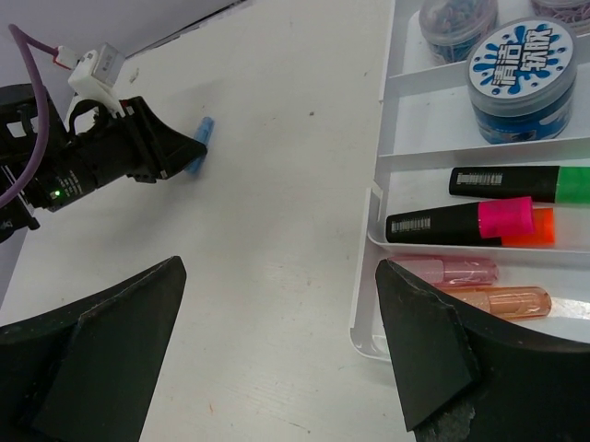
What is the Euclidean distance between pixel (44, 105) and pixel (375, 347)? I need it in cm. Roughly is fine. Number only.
36
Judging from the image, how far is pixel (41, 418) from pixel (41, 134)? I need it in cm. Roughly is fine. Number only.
34
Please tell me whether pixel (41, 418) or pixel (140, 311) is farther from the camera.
pixel (140, 311)
